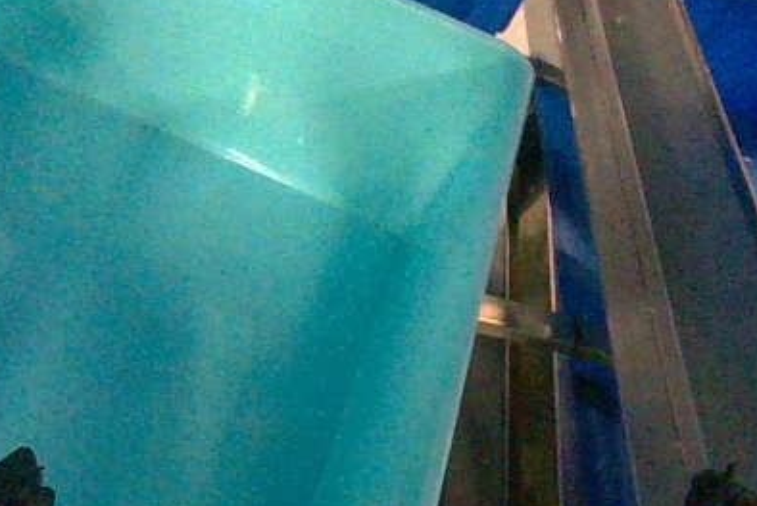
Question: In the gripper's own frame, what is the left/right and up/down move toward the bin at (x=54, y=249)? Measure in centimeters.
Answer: The alignment correction needed for the bin at (x=54, y=249) in the end effector's frame is 10.8 cm left and 6.6 cm down.

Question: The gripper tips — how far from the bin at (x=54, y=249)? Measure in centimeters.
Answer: Measured at the fingertips, my distance to the bin at (x=54, y=249) is 23.2 cm.

